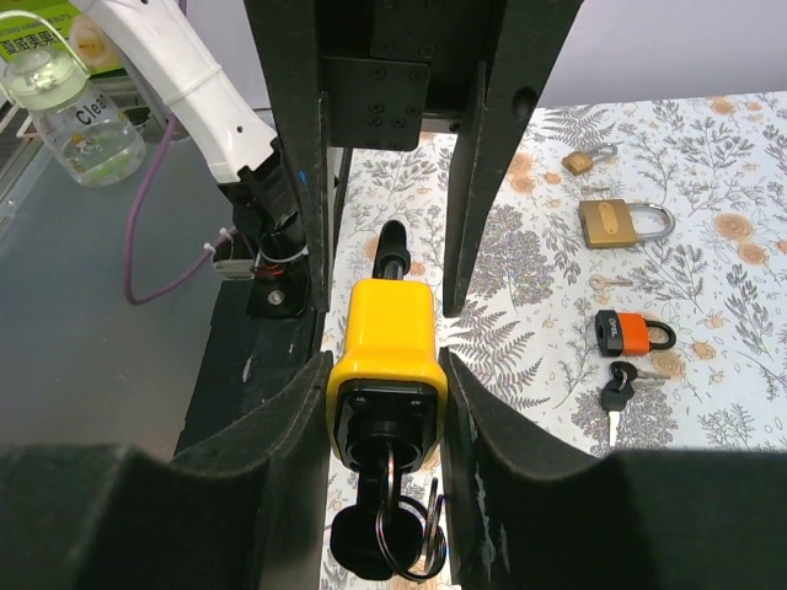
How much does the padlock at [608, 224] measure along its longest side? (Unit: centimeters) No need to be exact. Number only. 11
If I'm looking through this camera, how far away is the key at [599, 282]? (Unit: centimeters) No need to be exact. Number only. 52
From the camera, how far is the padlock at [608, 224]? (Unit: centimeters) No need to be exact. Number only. 54
